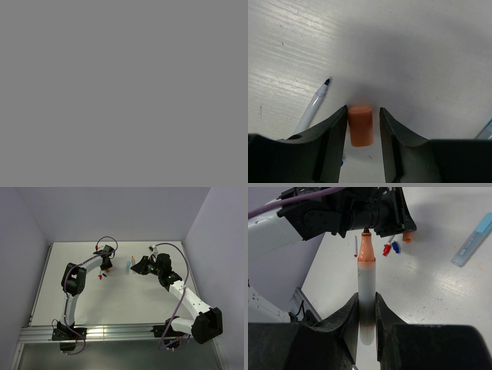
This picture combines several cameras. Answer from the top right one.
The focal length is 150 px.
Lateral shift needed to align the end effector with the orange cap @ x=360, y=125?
Left: 0.2 centimeters.
